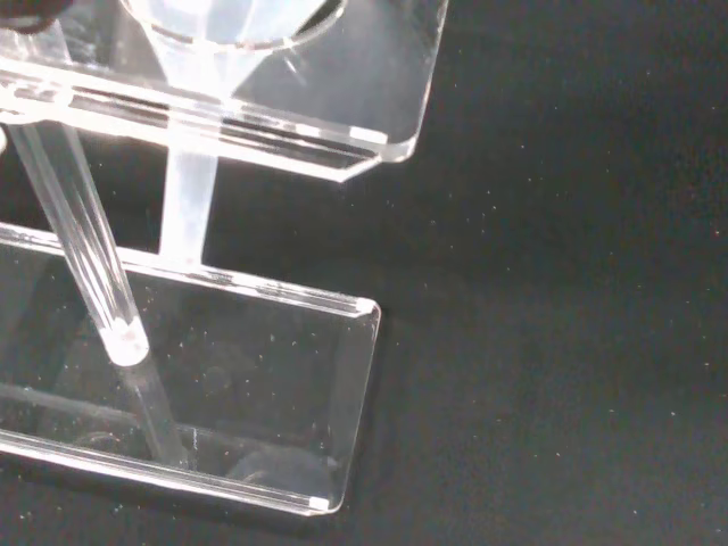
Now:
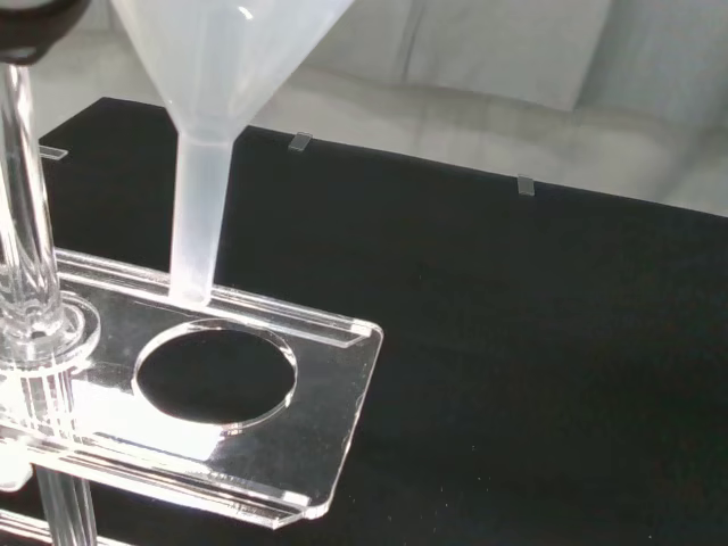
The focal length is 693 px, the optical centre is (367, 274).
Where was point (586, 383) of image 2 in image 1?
[647, 65]
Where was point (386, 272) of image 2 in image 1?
out of view
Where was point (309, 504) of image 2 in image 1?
[389, 142]
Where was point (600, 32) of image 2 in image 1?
out of view
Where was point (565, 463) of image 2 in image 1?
[622, 152]
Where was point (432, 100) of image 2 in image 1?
out of view
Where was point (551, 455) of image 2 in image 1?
[605, 144]
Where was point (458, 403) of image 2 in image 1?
[501, 91]
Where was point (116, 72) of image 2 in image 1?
out of view
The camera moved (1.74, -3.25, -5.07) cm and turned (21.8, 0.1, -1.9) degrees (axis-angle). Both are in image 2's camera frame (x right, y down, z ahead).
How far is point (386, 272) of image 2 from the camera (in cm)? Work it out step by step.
Match in image 1: out of view, so can't triangulate
Depth ≈ 60.0 cm
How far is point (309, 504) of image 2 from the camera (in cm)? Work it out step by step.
Match in image 1: (389, 142)
Lens distortion: small
Without the rotation = (389, 142) rotated by (-21.8, -0.1, 1.9) degrees = (388, 410)
Parallax in y = 410 - 504 = -94 px
Pixels from centre = 410 - 274 = 136 px
Depth = (focal length · move down - pixels from centre · move ahead) / parallax = (693 · (-3.25) - 136 · (-5.07)) / (-94) = (-2252.25 - (-689.52)) / (-94) = -1562.73 / (-94) = 16.6 cm
